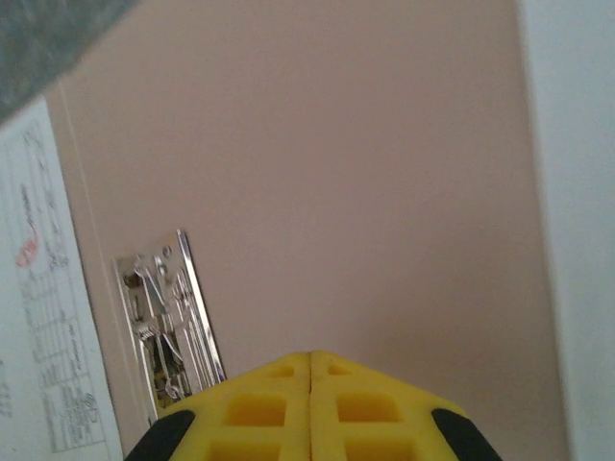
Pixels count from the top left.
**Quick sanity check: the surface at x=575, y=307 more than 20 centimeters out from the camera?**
no

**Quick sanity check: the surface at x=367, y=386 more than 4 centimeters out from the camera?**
yes

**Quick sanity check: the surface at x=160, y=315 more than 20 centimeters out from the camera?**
no

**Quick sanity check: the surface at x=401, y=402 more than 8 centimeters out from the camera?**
no

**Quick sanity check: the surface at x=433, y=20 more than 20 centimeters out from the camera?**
no

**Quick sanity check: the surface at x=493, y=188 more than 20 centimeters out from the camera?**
no

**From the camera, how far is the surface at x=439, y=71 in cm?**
11.8 centimeters

